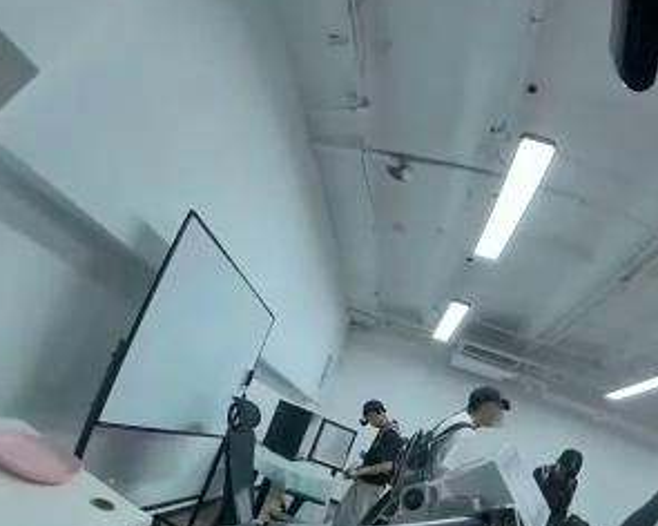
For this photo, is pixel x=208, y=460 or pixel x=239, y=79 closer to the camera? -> Pixel x=239, y=79.
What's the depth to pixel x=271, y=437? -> 2.67 m.
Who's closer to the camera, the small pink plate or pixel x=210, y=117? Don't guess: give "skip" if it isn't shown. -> The small pink plate.
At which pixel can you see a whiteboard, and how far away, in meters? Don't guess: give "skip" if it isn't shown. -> x=184, y=328, 1.36 m
